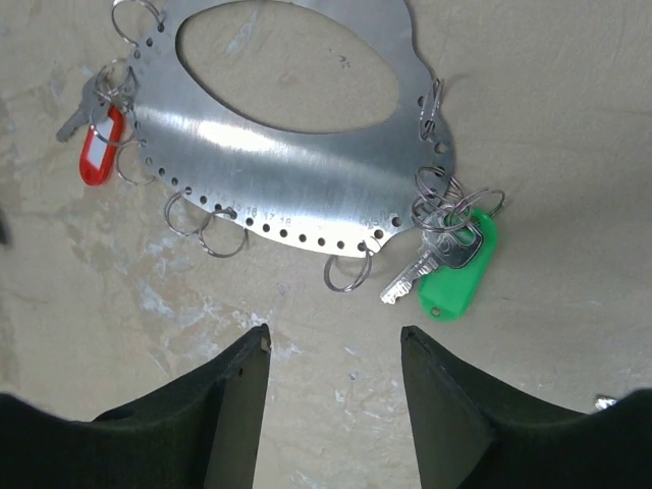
Query: Which side of the gripper jaws is the red-tagged key at (97, 153) on in the image, right or left?
A. right
B. left
Result: B.
Query: Which horizontal direction in the frame leads the red-tagged key at (97, 153) to the green tag at (448, 285)?
A. right
B. left
Result: A.
Query: Toward which side of the frame must the silver key at (94, 107) be moved to get to the green tag at (448, 285)? Pick left or right.
A. right
B. left
Result: A.
Query: If the robot picked up the silver key at (94, 107), which way would it have to carry it in the image to reach the green tag at (448, 285), down or up?
A. down
B. up
Result: A.
Query: To reach the green tag at (448, 285) in this image, which way should the red-tagged key at (97, 153) go vertically?
A. up
B. down
Result: B.
